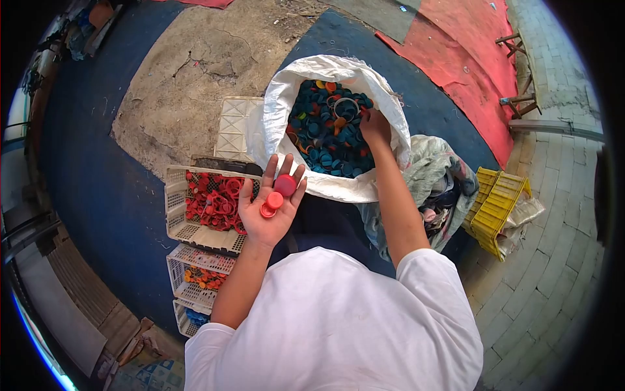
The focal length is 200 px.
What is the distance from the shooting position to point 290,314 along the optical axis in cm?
24.9

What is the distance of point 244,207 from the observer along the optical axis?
1.187 ft

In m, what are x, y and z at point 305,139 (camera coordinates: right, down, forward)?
(-0.002, -0.182, 0.619)

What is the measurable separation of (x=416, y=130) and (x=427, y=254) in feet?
4.693

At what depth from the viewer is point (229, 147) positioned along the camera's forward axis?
3.216 ft

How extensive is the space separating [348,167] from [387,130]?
164mm

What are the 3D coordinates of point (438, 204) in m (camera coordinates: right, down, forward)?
(0.626, 0.039, 0.793)

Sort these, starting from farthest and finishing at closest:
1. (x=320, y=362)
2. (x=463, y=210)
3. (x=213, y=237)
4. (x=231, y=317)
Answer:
(x=213, y=237), (x=463, y=210), (x=231, y=317), (x=320, y=362)

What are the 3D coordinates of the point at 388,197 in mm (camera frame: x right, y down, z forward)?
(178, 1, 405)

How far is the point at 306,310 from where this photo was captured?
257 mm

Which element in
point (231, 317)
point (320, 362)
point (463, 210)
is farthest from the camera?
point (463, 210)

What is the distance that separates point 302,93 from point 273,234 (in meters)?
0.487

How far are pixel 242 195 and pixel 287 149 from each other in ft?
0.901

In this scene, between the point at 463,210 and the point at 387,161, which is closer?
the point at 387,161

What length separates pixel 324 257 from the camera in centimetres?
40.6

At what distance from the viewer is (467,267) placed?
1460 millimetres

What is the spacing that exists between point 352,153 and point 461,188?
60.8 centimetres

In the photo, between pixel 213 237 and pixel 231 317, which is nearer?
pixel 231 317

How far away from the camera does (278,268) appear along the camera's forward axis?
374 millimetres

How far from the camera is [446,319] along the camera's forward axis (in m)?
0.168

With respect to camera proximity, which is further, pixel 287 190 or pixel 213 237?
pixel 213 237

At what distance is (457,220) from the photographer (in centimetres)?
71.8

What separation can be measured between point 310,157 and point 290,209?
0.283m
